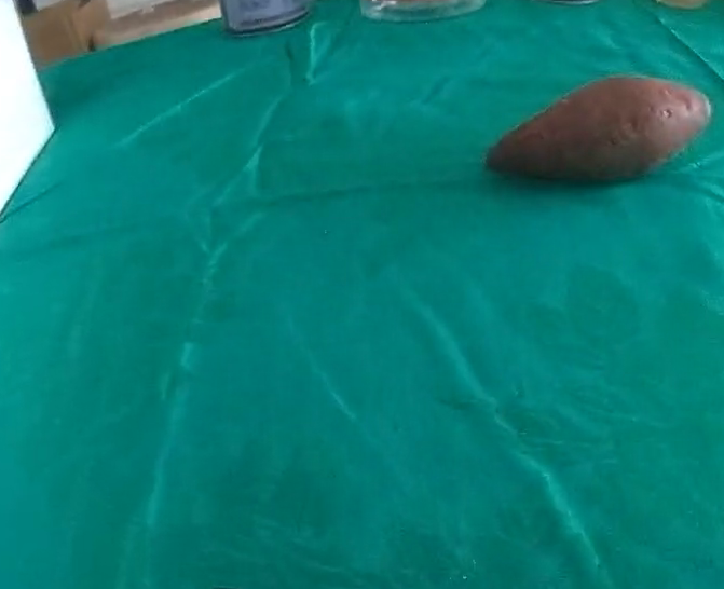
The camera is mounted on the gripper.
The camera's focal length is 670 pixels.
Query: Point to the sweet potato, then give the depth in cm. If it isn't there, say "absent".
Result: <601, 128>, 22.0 centimetres
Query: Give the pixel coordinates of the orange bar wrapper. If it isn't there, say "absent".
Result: absent
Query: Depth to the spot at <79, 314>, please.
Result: Somewhere near 23.0 centimetres.
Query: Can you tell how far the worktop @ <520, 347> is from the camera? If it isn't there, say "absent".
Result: About 18.1 centimetres.
